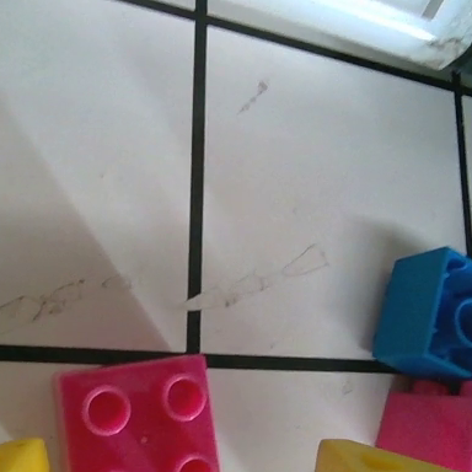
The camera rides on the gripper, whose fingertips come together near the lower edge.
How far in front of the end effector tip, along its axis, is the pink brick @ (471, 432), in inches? The approach-axis offset between the TCP and the pink brick @ (471, 432) is 0.7 inches.
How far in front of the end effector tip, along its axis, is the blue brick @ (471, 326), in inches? The approach-axis offset between the TCP and the blue brick @ (471, 326) is 1.8 inches.
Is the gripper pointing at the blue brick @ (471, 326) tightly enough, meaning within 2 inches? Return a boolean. False
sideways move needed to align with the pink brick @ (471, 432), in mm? Taken left-right from the claw, the pink brick @ (471, 432) is located 69 millimeters right.
